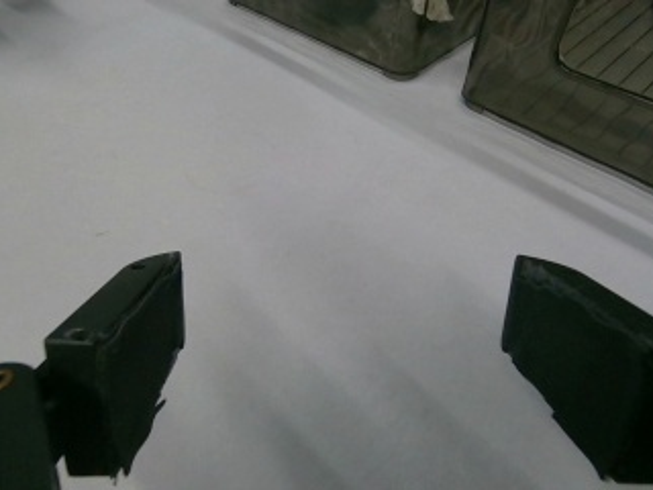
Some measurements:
The camera sees point <292, 41> at a depth of 25 cm.
In camera coordinates, point <472, 429> has a depth of 12 cm.
Point <141, 276> has a depth from the camera of 8 cm.
In camera coordinates, point <90, 178> has a depth of 18 cm.
From the lens, point <523, 135> is about 19 cm away.
The estimated depth of point <486, 160> from the camera is 18 cm.
